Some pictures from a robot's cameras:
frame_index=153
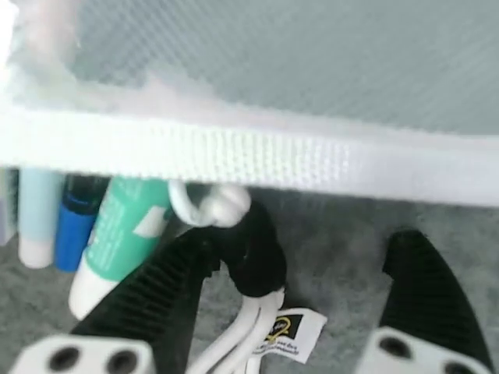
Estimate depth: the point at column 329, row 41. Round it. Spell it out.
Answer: Nine centimetres.
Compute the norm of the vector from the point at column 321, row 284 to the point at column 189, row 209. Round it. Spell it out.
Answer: Six centimetres.
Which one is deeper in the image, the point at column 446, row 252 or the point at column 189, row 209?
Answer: The point at column 446, row 252.
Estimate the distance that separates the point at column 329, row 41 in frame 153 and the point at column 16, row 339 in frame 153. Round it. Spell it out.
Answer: Sixteen centimetres.
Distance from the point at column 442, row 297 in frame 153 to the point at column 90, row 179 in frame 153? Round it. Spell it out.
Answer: Ten centimetres.
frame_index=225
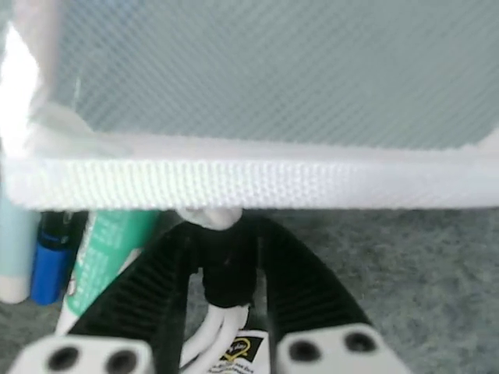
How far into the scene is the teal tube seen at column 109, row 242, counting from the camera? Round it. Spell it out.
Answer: Eleven centimetres.
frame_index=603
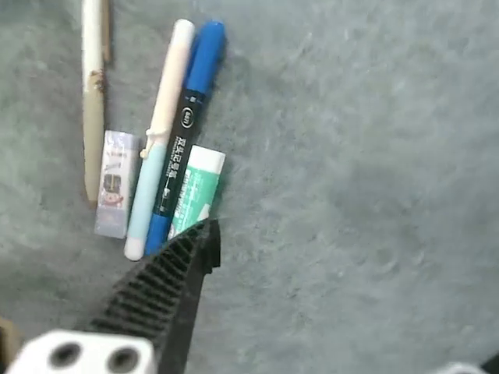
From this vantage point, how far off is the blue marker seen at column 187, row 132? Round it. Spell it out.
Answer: Nineteen centimetres.
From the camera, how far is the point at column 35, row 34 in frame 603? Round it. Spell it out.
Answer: Nineteen centimetres.
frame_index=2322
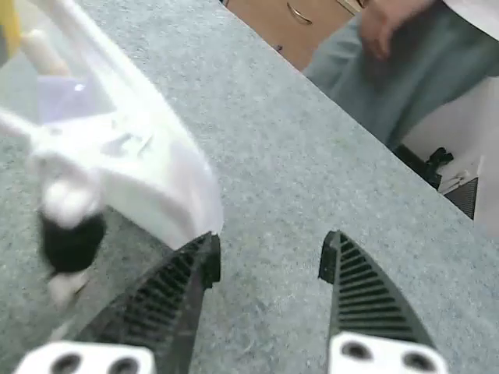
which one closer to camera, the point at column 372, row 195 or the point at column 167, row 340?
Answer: The point at column 167, row 340.
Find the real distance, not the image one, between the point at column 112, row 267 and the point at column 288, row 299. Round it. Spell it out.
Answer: Fourteen centimetres.
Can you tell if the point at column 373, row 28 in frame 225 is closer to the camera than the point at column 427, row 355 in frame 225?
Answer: Yes.
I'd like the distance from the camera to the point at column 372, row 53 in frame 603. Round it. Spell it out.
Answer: Nineteen centimetres.
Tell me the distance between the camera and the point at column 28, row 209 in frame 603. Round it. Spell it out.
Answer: Twenty centimetres.
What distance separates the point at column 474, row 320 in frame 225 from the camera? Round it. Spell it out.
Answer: Thirteen centimetres.
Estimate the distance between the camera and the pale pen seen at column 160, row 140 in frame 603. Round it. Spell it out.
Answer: Nineteen centimetres.
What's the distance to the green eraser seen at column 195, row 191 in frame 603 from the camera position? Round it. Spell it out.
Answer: Nineteen centimetres.
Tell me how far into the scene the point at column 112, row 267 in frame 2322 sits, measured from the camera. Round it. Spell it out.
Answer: Twenty-five centimetres.
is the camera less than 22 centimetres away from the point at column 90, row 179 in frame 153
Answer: Yes.
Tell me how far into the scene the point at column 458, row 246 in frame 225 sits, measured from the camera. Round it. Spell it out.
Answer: Twelve centimetres.
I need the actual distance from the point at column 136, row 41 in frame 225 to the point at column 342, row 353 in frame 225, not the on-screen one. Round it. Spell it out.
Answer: Nine centimetres.
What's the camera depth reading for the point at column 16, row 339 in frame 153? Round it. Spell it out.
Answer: Fourteen centimetres.
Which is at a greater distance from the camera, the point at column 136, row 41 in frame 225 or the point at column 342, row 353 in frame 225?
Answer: The point at column 136, row 41 in frame 225.
